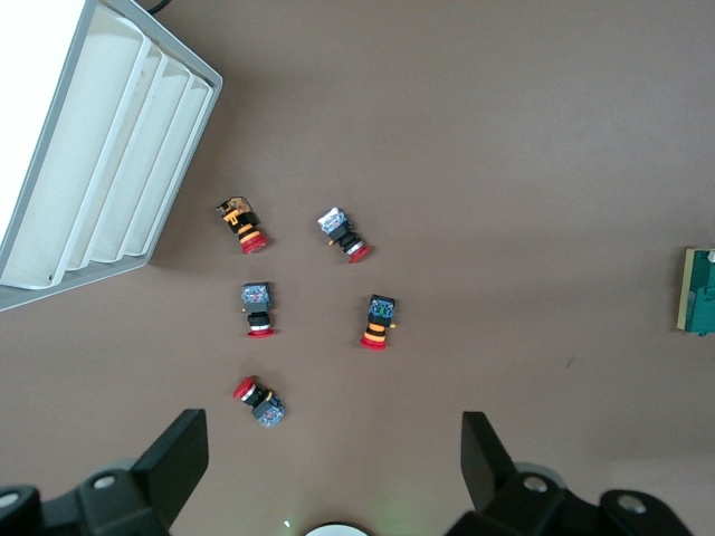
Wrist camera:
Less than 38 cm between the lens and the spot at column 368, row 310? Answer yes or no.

no

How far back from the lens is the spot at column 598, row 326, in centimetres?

65.1 cm

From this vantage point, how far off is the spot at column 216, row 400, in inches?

26.4 in

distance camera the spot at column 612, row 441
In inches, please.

26.9 in

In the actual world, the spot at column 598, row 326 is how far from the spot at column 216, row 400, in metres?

0.596 m

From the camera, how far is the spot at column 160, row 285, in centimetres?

63.8 cm

